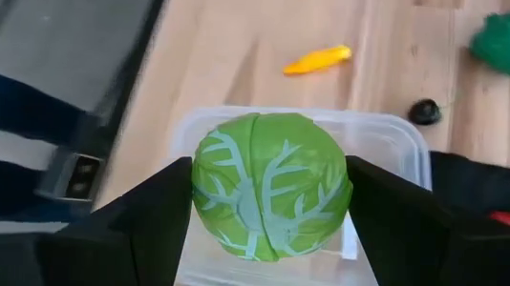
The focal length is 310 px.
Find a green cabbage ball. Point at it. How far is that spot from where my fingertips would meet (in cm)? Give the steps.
Where the fingertips would meet: pixel (273, 169), depth ~ 10.9 cm
Green cabbage ball: pixel (271, 183), depth ~ 8.7 cm
Forward = object depth - fingertip depth = 8.7 - 10.9 = -2.2 cm
Right of the fingertips ~ -0.3 cm
Down from the fingertips ~ 0.0 cm
Total distance = sqrt(forward**2 + right**2 + down**2) = sqrt((-2.2)**2 + (-0.3)**2 + 0.0**2) = 2.2 cm
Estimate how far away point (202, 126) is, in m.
0.235
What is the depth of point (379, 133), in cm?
21.0
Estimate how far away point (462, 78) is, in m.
0.280
